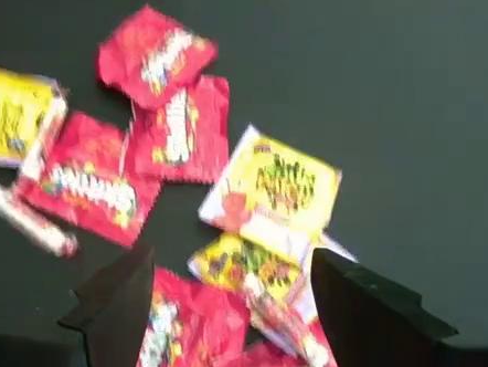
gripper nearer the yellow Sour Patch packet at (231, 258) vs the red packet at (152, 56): The yellow Sour Patch packet
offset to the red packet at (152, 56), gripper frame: 50 mm to the left, 60 mm up, 190 mm forward
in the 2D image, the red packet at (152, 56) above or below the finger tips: Above
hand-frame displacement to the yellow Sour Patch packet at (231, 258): 5 mm to the right, 57 mm down, 100 mm forward
